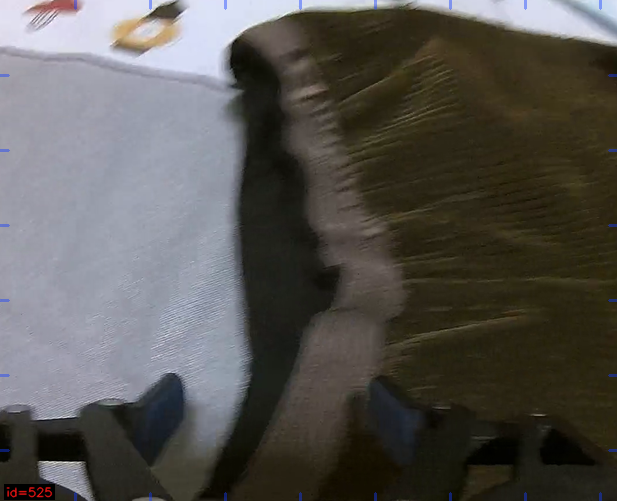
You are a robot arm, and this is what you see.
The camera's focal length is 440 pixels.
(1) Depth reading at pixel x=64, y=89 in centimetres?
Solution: 28.5
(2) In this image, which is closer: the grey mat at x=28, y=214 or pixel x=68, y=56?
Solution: grey mat at x=28, y=214
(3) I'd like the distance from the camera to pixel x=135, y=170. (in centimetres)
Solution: 25.5
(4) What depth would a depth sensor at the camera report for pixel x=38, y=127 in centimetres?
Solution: 27.0
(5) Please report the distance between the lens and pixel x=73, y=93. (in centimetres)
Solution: 28.3
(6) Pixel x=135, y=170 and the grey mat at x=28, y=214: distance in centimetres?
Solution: 8.1
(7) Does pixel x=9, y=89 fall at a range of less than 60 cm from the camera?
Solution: yes
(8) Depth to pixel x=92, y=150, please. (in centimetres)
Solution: 26.1
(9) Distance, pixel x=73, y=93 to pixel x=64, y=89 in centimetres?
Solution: 1.1
